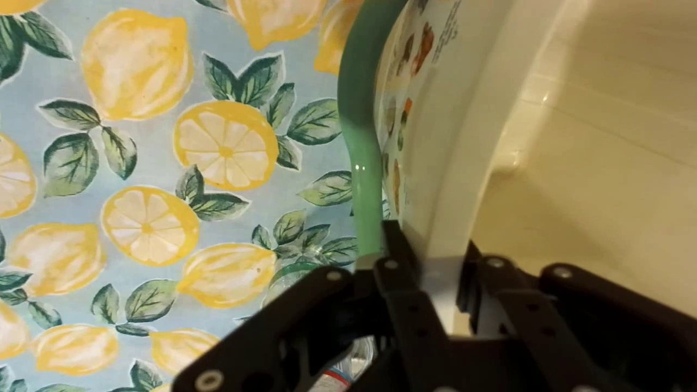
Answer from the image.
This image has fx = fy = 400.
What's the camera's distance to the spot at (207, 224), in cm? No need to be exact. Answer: 35 cm
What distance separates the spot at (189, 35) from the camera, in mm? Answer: 277 mm
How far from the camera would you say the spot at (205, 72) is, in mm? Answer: 290 mm
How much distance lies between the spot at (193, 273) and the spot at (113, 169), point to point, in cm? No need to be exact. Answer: 11 cm
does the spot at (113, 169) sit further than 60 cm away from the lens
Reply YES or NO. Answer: NO
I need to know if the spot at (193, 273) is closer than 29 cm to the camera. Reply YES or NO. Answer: NO
